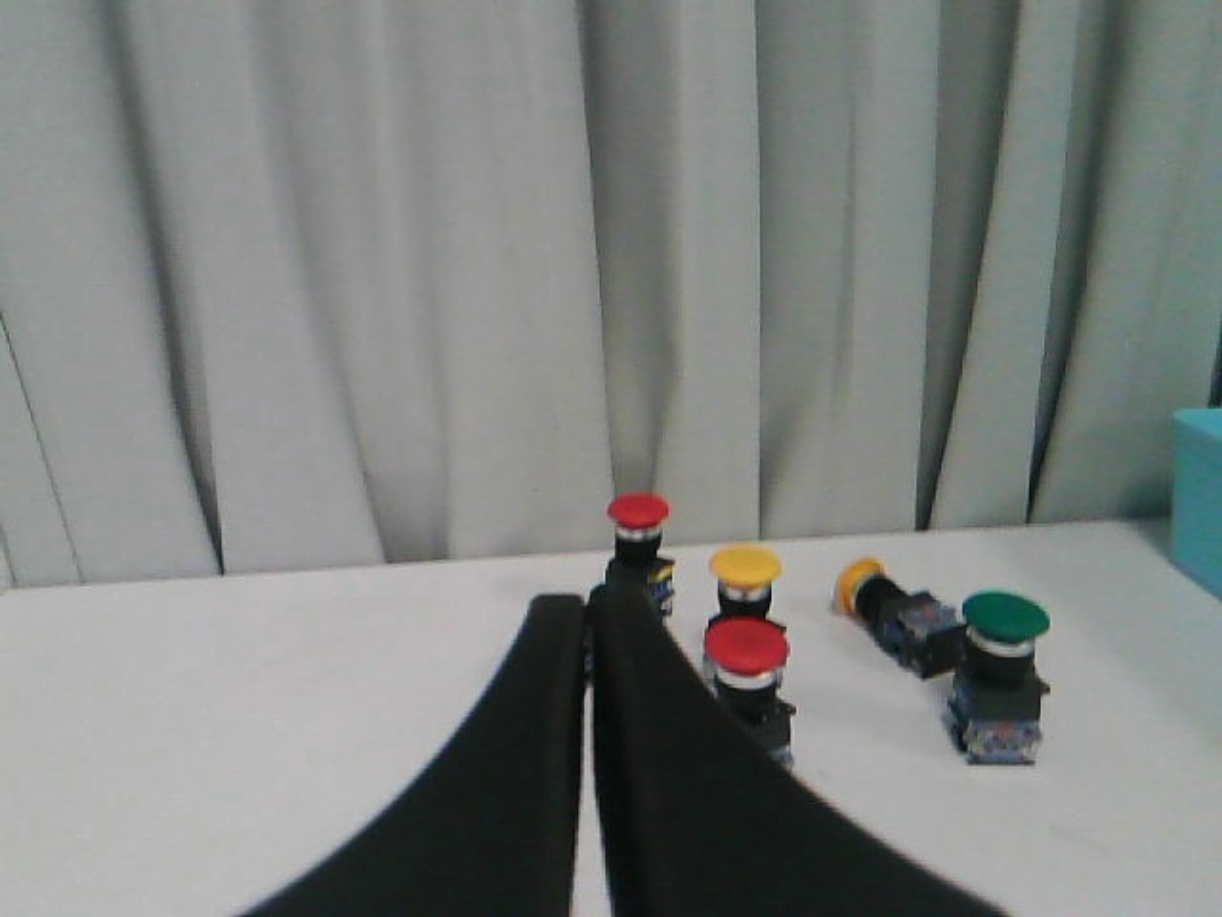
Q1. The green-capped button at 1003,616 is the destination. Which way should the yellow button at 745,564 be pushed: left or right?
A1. right

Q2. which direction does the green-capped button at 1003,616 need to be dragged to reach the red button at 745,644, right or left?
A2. left

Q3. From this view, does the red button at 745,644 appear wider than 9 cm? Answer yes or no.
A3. no

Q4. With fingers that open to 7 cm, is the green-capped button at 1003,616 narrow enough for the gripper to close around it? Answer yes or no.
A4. yes

